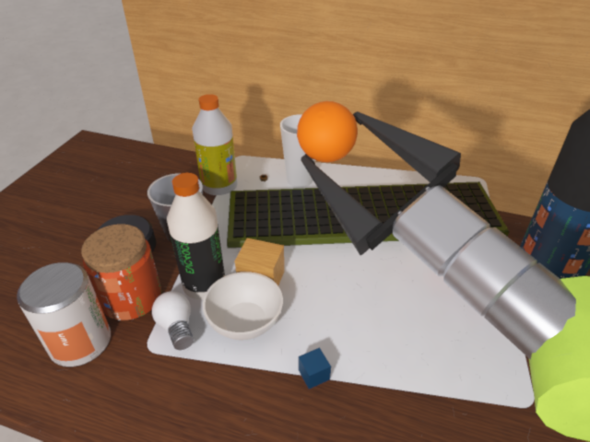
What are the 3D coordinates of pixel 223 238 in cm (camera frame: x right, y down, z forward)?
(-11.1, 2.8, 74.9)

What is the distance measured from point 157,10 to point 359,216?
2.723 feet

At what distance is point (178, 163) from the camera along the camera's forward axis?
35.74 inches

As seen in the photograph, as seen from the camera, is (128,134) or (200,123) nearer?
(200,123)

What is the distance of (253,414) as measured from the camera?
1.750 ft

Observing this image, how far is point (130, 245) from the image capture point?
587mm

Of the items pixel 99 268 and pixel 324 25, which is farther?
pixel 324 25

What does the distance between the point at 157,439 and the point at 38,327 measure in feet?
0.586

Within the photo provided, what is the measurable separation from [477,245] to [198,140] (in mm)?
509

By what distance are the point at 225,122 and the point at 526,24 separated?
0.543m

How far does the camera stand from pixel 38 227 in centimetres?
77.0

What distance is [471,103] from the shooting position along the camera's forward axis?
0.943 m

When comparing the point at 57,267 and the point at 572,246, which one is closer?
the point at 57,267

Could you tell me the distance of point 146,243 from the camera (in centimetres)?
60.7

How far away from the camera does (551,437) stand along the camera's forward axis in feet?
1.684

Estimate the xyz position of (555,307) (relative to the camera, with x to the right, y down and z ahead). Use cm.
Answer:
(19.0, 6.3, 35.1)

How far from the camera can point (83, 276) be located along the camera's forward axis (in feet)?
1.778
